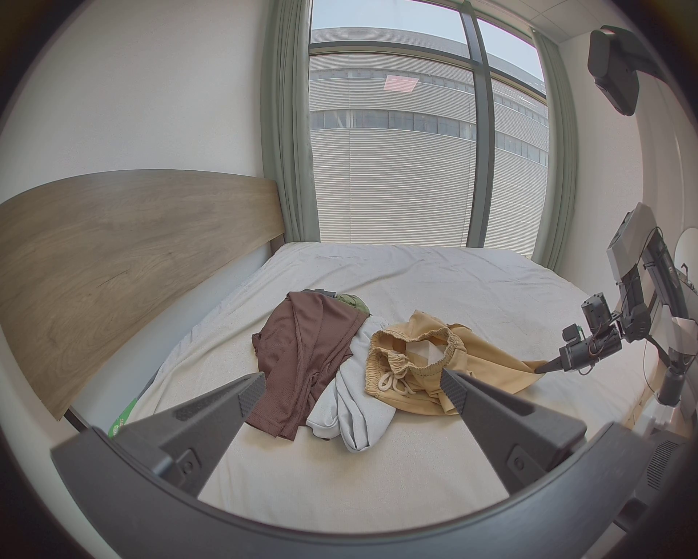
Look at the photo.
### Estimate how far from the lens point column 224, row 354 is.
39.7 cm

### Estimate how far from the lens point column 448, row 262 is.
102.4 cm

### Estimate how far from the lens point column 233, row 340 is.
44.6 cm

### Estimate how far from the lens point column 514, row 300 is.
61.9 cm

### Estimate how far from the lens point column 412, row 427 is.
26.6 cm

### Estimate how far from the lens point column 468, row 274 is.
86.3 cm

